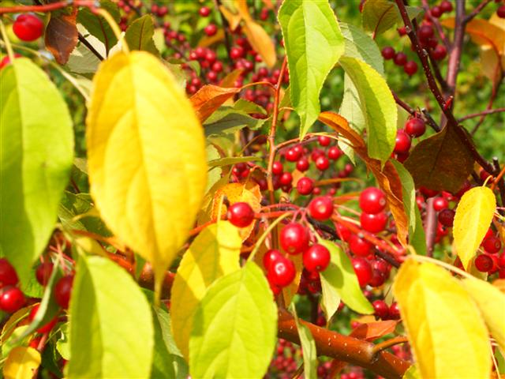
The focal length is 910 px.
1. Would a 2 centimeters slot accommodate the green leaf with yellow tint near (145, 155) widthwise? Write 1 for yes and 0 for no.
0
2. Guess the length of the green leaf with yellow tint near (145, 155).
Around 5.9 centimeters.
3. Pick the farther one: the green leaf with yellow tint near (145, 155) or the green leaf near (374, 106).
The green leaf.
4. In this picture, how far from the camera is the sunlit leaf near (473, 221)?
Around 34.0 centimeters.
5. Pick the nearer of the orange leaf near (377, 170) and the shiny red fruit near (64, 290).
The shiny red fruit.
